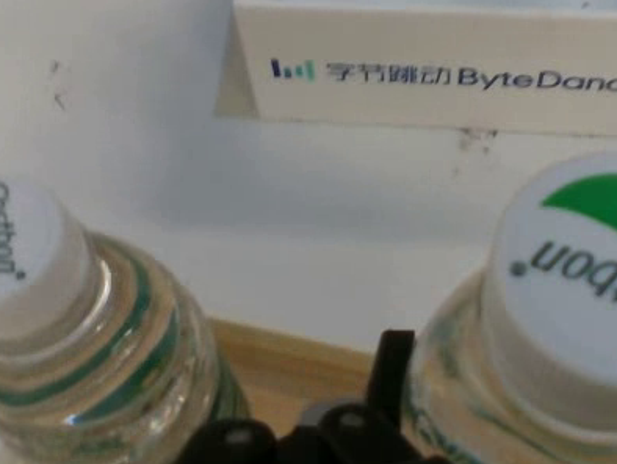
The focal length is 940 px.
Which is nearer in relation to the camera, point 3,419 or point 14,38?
point 3,419

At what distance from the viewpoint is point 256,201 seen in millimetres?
411

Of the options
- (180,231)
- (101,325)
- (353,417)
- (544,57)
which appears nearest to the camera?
(353,417)

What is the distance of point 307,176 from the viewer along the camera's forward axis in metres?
0.414

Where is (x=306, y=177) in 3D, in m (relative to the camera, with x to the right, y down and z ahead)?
(-0.001, -0.024, 0.414)

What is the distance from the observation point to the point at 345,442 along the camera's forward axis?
12.9 cm

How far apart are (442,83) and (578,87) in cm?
5.5

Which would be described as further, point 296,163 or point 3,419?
point 296,163

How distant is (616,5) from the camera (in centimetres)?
43.4

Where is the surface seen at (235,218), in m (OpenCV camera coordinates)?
(-0.031, -0.006, 0.409)

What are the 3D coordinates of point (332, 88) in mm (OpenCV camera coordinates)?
(10, -61, 399)

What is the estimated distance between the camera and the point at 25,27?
466mm

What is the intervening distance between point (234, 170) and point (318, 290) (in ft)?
0.230

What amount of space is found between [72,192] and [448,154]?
16.6 cm

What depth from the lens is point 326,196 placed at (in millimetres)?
409

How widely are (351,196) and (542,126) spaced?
89 millimetres

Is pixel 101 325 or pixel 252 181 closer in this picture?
pixel 101 325

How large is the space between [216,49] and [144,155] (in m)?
0.064

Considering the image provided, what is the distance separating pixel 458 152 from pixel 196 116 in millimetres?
120

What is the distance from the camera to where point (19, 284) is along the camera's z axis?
18.3cm

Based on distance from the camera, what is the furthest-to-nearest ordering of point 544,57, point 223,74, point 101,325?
1. point 223,74
2. point 544,57
3. point 101,325

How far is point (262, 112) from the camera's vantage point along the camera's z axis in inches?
16.65

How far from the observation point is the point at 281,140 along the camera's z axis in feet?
1.390
